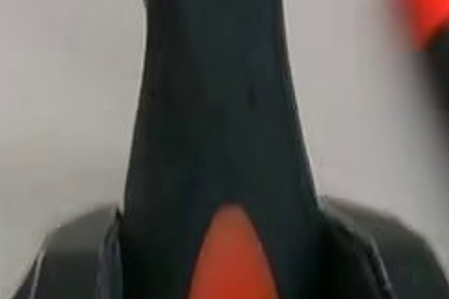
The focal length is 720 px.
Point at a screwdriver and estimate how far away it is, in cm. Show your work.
Position in the image: (220, 224)
Edges: (121, 228), (320, 223)
Apparent span = sqrt((320 - 121)^2 + (228 - 223)^2) = 199 px
Actual span: about 2.2 cm
Depth = focal length * actual span / apparent span = 720 * 2.2 / 199 = 8.0 cm
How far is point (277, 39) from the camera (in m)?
0.08
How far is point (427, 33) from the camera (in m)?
0.17
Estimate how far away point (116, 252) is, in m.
0.08
